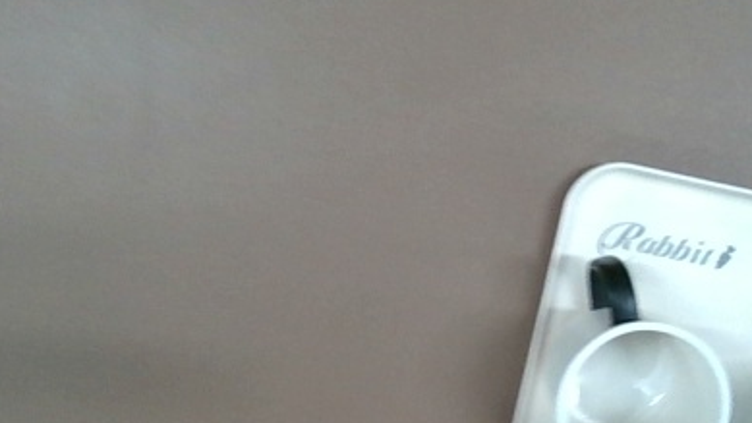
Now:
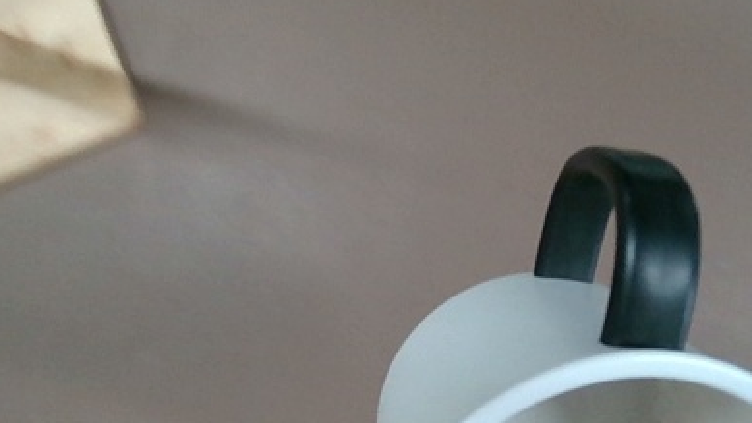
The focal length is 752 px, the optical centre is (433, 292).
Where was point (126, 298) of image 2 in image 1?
out of view
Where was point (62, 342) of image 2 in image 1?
out of view
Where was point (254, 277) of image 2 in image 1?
out of view
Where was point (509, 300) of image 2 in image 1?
moved
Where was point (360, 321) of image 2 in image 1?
[128, 1]
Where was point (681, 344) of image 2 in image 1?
moved
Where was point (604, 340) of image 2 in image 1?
moved
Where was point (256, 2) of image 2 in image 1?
out of view
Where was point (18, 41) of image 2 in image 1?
out of view
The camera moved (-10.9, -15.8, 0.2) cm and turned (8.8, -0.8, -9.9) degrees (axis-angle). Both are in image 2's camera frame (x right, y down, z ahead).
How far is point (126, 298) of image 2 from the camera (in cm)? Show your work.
Match in image 1: out of view, so can't triangulate
Depth ≈ 49.6 cm
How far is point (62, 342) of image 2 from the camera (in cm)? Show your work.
Match in image 1: out of view, so can't triangulate
Depth ≈ 49.6 cm
